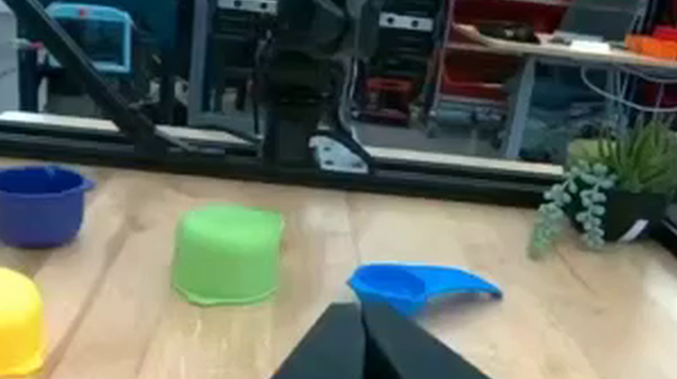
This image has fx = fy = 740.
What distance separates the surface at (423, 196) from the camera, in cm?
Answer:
about 76.1 centimetres
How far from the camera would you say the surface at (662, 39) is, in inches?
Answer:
about 132.3 inches
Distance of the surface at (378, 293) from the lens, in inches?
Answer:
about 19.7 inches
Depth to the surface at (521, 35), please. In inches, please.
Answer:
about 138.5 inches
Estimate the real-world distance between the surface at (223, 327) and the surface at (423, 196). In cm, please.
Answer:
about 34.7 centimetres
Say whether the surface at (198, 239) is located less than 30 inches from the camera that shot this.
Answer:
yes
